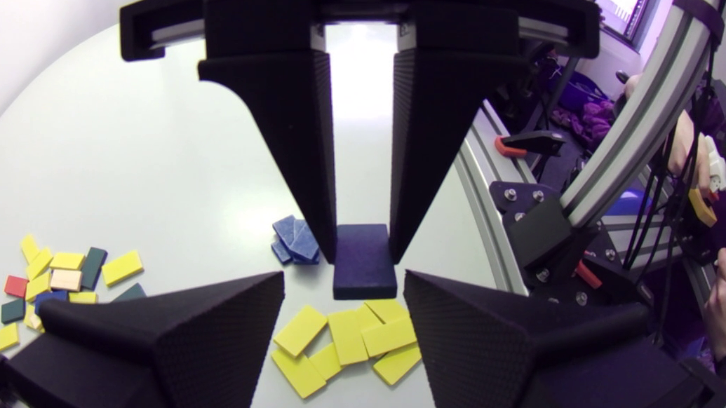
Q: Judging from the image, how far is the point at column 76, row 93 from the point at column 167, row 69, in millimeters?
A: roughly 194 millimeters
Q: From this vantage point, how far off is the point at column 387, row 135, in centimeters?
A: roughly 39.8 centimeters
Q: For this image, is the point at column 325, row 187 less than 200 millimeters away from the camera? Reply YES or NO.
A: YES
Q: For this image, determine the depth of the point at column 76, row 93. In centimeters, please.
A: roughly 37.0 centimeters
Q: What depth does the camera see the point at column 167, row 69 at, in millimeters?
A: roughly 438 millimeters
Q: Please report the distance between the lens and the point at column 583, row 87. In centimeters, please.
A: roughly 230.6 centimeters
